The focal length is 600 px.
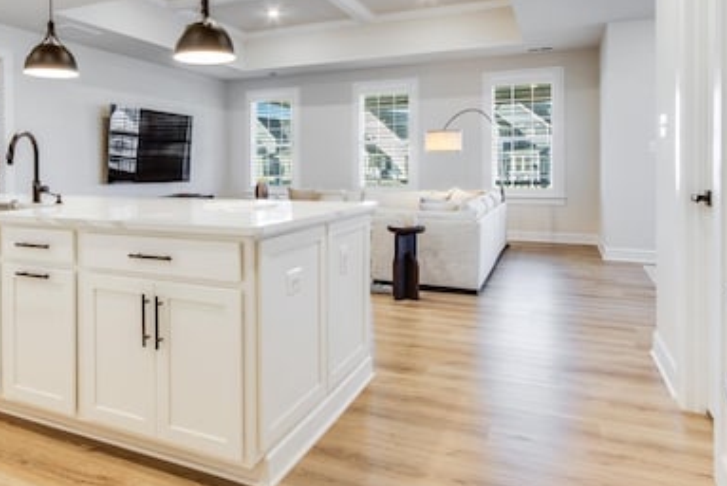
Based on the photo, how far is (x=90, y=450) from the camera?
225cm

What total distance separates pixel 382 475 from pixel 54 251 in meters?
1.49

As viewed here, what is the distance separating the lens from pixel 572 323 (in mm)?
4361

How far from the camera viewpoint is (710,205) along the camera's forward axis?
2614 mm

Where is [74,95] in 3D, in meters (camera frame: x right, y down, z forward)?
(-3.31, -1.69, 6.37)

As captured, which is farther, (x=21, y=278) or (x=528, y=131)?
(x=528, y=131)

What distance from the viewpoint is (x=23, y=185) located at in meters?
5.97

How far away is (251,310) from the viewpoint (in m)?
1.94

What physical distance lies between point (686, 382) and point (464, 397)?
3.09ft

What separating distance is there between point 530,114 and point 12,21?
6607 mm

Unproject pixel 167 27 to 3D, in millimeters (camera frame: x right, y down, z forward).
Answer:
(-2332, -2575, 6719)

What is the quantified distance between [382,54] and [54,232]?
6.41 m

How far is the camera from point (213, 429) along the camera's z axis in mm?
2035

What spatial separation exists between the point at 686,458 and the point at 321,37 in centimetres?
696

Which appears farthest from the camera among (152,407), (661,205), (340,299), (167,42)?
(167,42)

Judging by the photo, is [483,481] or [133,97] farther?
[133,97]

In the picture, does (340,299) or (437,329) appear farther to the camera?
(437,329)

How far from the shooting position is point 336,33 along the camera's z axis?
317 inches

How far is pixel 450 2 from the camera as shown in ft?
23.4

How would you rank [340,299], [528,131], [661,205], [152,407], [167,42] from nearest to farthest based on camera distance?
[152,407]
[340,299]
[661,205]
[167,42]
[528,131]

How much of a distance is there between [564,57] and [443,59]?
5.16 feet

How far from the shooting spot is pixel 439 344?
379cm

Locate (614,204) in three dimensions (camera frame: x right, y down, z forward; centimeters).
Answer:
(276, -46, 716)
